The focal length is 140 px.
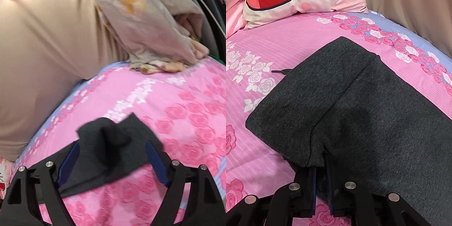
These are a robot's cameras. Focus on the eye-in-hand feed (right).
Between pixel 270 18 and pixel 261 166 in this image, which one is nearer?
pixel 261 166

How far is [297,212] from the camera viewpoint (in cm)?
5.9

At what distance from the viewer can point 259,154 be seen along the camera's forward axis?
0.12m

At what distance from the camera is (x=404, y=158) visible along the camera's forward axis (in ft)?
0.40

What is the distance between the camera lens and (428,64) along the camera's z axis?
25.6cm

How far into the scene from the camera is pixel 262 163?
4.50 inches

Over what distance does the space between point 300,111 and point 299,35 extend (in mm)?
194

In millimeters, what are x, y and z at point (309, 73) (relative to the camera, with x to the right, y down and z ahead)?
(-28, -39, 131)

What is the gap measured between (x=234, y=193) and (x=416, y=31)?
0.55 metres

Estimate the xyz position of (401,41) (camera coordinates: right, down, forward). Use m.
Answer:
(0.155, -0.170, 0.283)

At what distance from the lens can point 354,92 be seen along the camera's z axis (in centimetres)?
13.6

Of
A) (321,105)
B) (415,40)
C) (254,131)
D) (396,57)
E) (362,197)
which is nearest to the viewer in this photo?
(362,197)

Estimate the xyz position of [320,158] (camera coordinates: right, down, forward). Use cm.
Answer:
(-1.4, 3.5, 10.5)

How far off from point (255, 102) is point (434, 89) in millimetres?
283

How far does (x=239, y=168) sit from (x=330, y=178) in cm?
9.6

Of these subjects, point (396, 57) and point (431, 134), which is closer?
point (431, 134)

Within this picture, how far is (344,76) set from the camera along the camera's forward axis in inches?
5.44

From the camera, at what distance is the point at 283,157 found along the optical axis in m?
0.12

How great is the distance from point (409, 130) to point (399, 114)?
0.066ft

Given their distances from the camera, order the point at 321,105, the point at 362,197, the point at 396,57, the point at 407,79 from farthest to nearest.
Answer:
the point at 396,57
the point at 407,79
the point at 321,105
the point at 362,197

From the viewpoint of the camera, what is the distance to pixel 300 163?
3.85 inches

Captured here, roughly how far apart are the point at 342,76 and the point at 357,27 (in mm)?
224

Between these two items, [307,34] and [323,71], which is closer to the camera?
[323,71]
